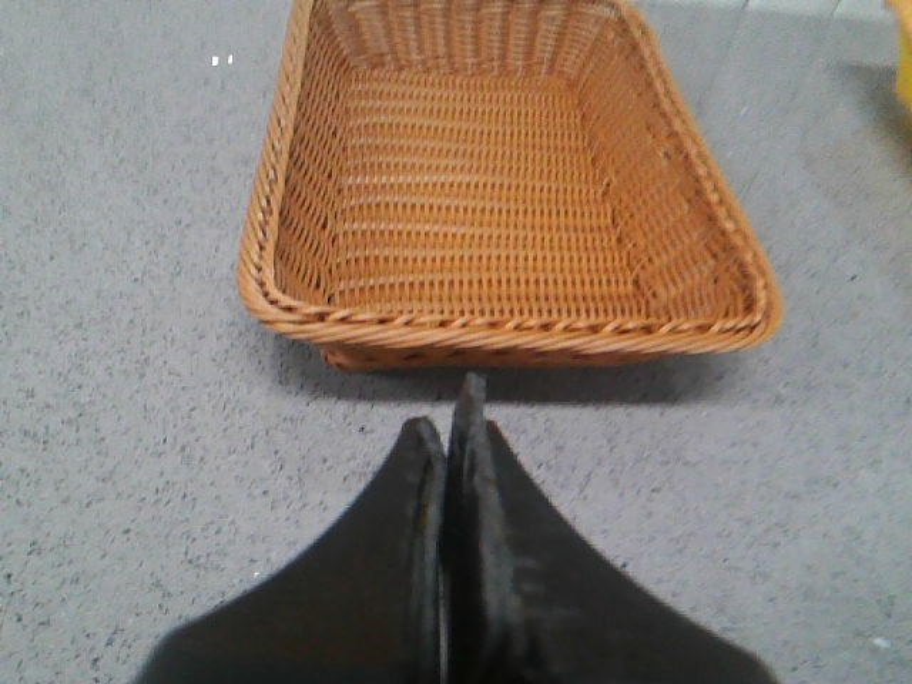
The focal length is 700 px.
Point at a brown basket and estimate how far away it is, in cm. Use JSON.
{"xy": [489, 188], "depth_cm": 43.2}
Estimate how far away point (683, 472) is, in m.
0.326
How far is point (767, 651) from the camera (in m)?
0.275
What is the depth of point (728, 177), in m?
0.490
